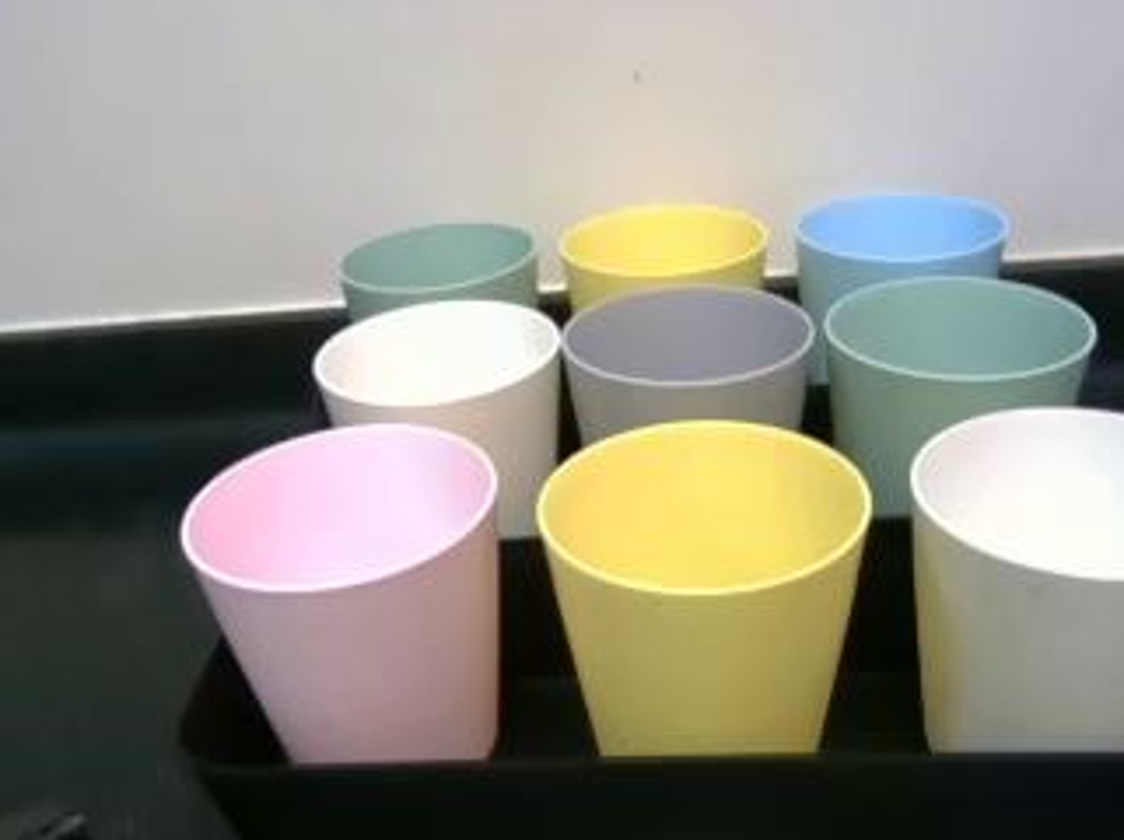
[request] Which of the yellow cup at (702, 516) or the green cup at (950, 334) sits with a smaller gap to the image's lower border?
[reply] the yellow cup
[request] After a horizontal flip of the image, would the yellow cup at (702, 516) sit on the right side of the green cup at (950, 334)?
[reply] yes
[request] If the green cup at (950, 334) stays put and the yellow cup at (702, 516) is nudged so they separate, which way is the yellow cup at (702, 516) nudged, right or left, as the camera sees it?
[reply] left
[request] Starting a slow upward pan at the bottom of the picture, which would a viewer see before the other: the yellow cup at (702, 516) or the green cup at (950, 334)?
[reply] the yellow cup
